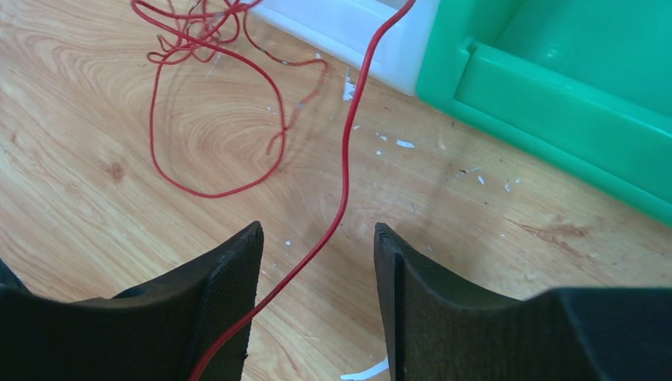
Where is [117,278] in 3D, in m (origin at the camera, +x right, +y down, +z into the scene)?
(-0.143, 0.059, 0.224)

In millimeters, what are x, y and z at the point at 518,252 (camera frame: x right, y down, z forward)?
(78, 27, 142)

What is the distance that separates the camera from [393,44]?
12.8 cm

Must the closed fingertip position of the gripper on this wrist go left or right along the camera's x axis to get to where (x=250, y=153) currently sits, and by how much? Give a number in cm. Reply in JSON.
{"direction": "left", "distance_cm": 4.1}

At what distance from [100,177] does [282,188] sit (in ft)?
0.489

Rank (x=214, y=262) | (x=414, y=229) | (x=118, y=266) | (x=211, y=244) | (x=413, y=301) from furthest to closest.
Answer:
(x=118, y=266) → (x=211, y=244) → (x=414, y=229) → (x=214, y=262) → (x=413, y=301)

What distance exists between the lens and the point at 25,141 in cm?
27.8

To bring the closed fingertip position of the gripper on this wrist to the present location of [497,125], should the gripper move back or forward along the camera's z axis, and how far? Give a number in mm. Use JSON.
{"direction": "back", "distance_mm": 29}

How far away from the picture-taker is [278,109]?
0.193 m

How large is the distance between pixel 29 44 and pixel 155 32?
0.487ft

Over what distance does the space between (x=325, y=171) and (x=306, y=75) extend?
2.20 inches

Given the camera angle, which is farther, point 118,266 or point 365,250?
point 118,266

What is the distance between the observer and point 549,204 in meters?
0.140

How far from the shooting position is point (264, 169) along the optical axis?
0.192 meters

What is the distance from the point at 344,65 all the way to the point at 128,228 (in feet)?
0.574

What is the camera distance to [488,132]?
0.125 meters

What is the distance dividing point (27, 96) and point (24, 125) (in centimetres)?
2.5

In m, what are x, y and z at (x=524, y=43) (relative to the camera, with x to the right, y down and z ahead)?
(0.084, -0.063, 0.148)

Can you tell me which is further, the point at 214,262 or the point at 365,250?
the point at 365,250

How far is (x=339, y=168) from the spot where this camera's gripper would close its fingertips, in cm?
4.1

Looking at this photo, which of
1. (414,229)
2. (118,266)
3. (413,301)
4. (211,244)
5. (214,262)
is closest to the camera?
(413,301)

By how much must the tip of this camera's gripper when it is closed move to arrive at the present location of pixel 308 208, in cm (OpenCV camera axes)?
(-0.7, -0.9, 3.0)

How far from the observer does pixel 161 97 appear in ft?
0.747

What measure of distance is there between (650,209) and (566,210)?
3.3cm

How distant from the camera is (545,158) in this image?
11.7cm

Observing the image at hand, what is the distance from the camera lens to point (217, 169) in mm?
204

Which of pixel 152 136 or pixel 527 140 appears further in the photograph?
pixel 152 136
